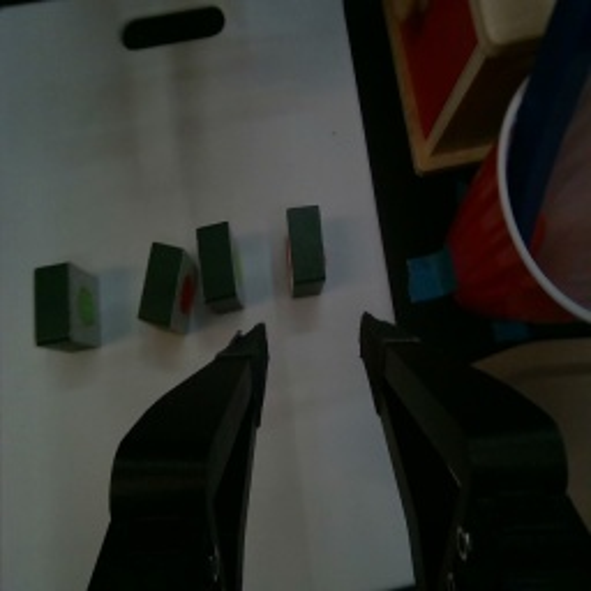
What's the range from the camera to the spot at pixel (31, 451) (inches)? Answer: approximately 9.3 in
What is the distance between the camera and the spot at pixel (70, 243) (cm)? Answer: approximately 25.6 cm
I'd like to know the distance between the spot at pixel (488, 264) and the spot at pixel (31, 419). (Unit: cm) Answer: approximately 29.3 cm
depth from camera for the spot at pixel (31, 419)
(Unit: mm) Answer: approximately 238 mm
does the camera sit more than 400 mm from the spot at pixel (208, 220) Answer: nope
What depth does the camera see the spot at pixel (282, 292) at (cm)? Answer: approximately 25.2 cm
